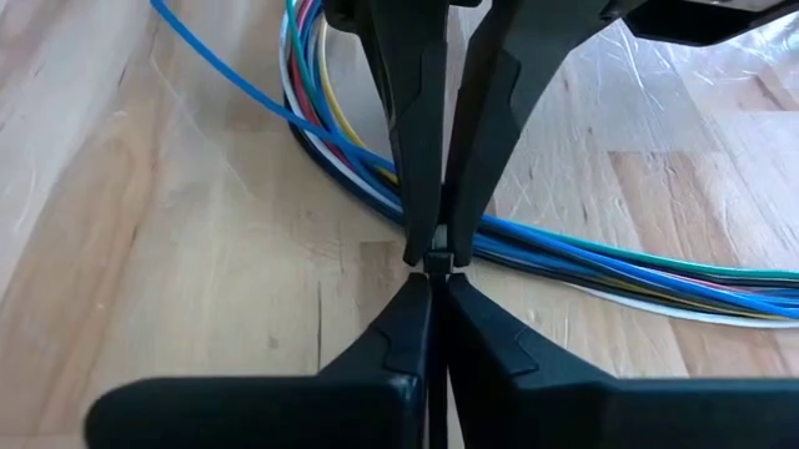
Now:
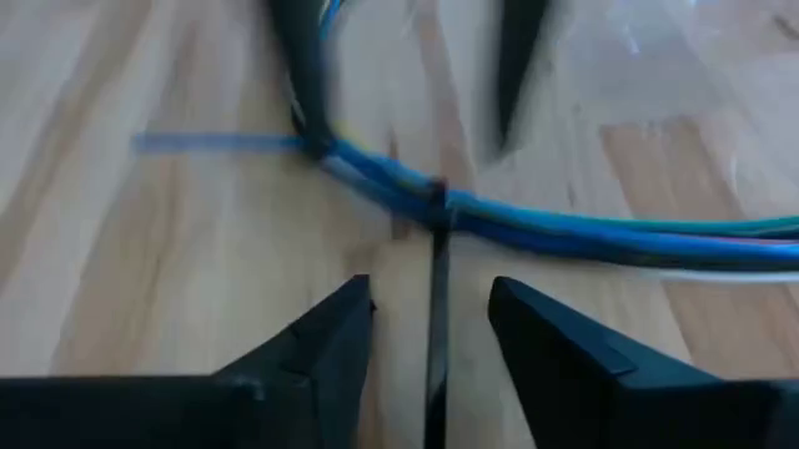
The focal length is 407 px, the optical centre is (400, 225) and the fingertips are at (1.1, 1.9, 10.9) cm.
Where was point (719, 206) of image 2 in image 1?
[712, 243]
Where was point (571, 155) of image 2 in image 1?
[583, 174]
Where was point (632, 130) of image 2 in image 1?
[639, 159]
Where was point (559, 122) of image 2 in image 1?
[574, 140]
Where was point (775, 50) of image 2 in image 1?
[757, 107]
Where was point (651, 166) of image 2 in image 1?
[654, 196]
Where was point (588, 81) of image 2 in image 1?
[599, 106]
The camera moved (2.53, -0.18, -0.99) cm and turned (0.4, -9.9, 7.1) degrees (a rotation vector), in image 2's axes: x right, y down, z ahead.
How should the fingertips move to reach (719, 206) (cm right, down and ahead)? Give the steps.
In image 1: (712, 243)
Lens distortion: small
Without the rotation = (712, 243) rotated by (-0.4, 9.9, -7.1) degrees = (842, 199)
Parallax in x = 842 - 719 = 123 px
Pixels from centre = 842 - 400 = 442 px
Depth = (focal length * move right - pixels from centre * move ahead) / parallax = (407 * 2.53 - 442 * (-0.99)) / 123 = (1029.71 - (-437.58)) / 123 = 1467.29 / 123 = 11.9 cm
Right of the camera ≈ 9.5 cm
Down from the camera ≈ -0.6 cm
From the fingertips = (right, down, depth) - fingertips = (9.5, -0.6, 11.9) - (1.1, 1.9, 10.9) = (8.4, -2.5, 1.0) cm
Between the fingers? no
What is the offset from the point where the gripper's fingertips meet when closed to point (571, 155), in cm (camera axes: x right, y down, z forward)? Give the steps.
In image 1: (583, 174)
Lens distortion: small
Without the rotation = (583, 174) rotated by (-0.4, 9.9, -7.1) degrees = (666, 143)
Parallax in x = 666 - 571 = 95 px
Pixels from centre = 666 - 400 = 266 px
Depth = (focal length * move right - pixels from centre * move ahead) / parallax = (407 * 2.53 - 266 * (-0.99)) / 95 = (1029.71 - (-263.34)) / 95 = 1293.05 / 95 = 13.6 cm
Right of the camera = (x - centre x) * depth / focal length = (571 - 400) * 13.6 / 407 = 5.7 cm
Down from the camera = (y - centre y) * depth / focal length = (155 - 225) * 13.6 / 407 = -2.3 cm
From the fingertips = (right, down, depth) - fingertips = (5.7, -2.3, 13.6) - (1.1, 1.9, 10.9) = (4.6, -4.2, 2.7) cm
Between the fingers? no
